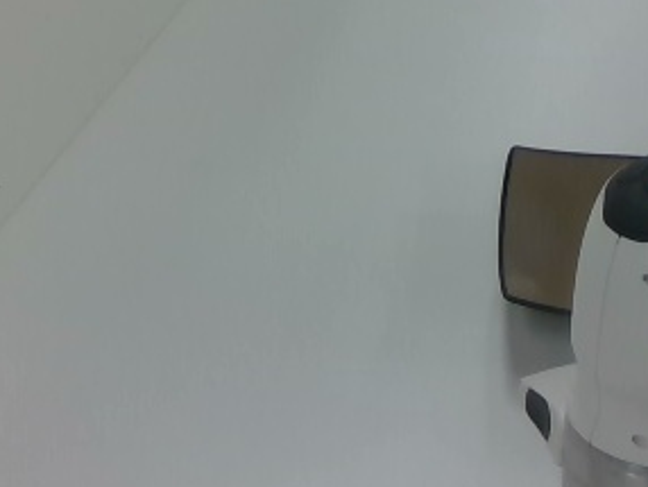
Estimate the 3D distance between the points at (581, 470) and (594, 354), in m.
0.070
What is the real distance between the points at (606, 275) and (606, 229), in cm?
2.0
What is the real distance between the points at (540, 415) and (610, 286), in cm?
14.3
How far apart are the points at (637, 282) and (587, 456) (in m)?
0.106
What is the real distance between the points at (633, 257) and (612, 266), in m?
0.012
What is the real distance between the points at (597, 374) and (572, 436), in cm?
4.9
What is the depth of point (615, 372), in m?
0.630
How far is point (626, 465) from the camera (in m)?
0.649
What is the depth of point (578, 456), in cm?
67.4
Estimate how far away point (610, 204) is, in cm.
62.1
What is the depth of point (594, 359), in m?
0.639
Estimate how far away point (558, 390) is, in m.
0.723
